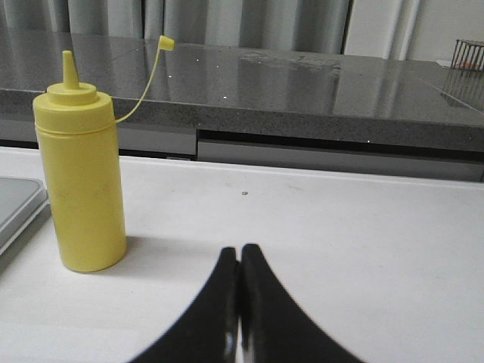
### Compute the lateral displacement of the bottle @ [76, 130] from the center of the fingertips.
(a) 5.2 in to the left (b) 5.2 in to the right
a

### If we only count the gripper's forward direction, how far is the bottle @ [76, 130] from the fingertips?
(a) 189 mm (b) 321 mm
a

